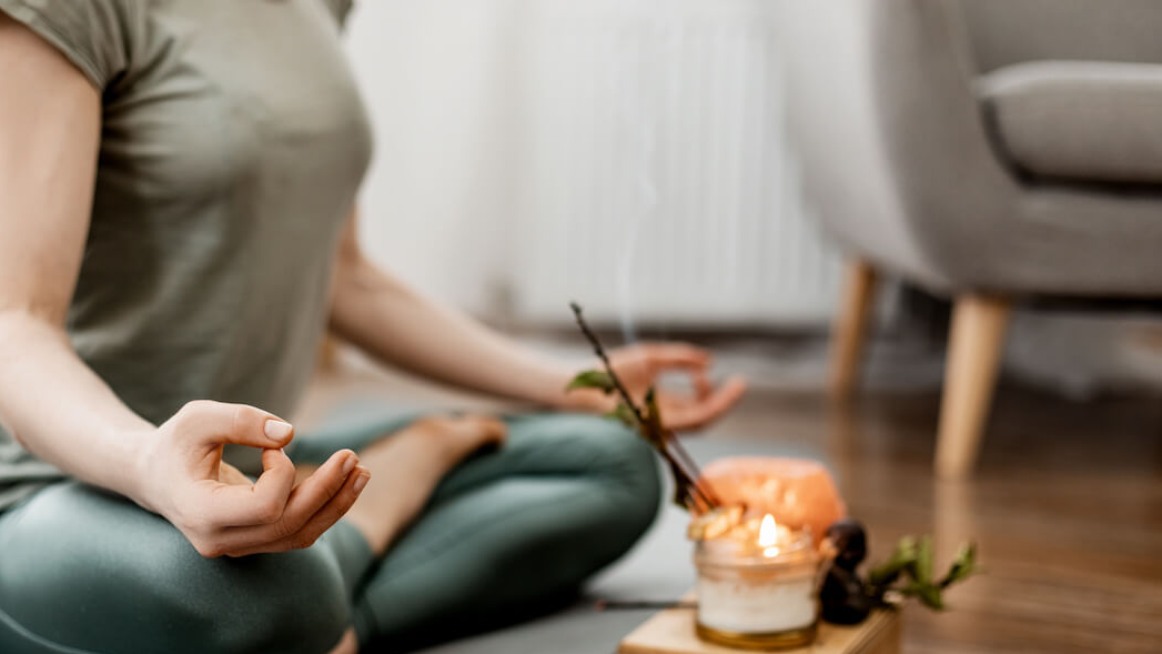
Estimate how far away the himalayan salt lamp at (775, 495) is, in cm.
189.0
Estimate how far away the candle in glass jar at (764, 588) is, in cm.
182.4
